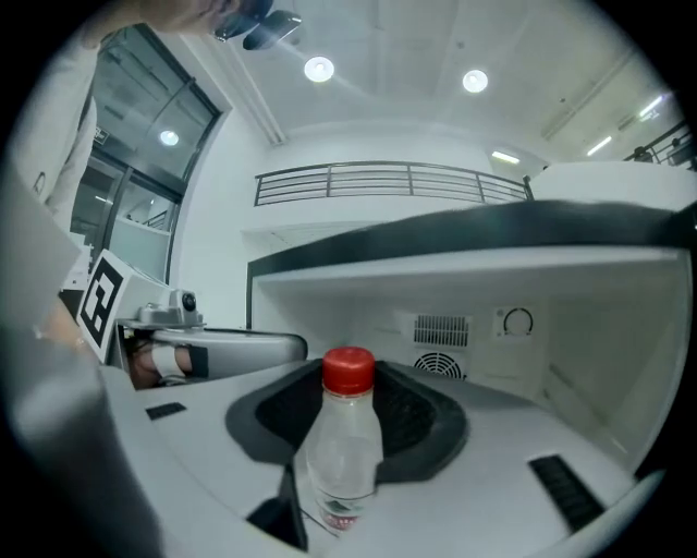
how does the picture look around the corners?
dark, with a round fisheye border
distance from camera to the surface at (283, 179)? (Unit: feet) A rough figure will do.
About 10 ft.
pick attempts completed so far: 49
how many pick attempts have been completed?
49 pick attempts have been completed.
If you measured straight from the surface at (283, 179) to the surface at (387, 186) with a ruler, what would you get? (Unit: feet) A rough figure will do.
About 7 ft.
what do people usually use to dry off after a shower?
a towel
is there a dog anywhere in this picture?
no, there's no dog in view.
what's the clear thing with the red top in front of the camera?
it's a clear plastic bottle with a red cap.
